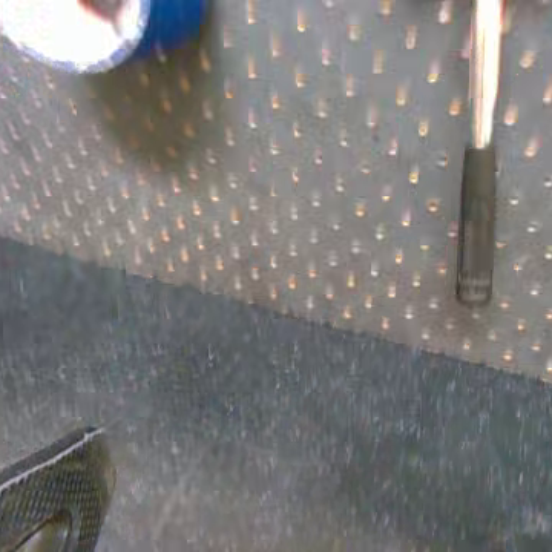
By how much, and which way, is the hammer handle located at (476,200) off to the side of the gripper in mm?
62 millimeters to the right
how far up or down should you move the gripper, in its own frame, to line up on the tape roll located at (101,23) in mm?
69 millimeters up
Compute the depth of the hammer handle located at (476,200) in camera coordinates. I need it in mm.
250 millimeters
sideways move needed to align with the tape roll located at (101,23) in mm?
119 millimeters to the left
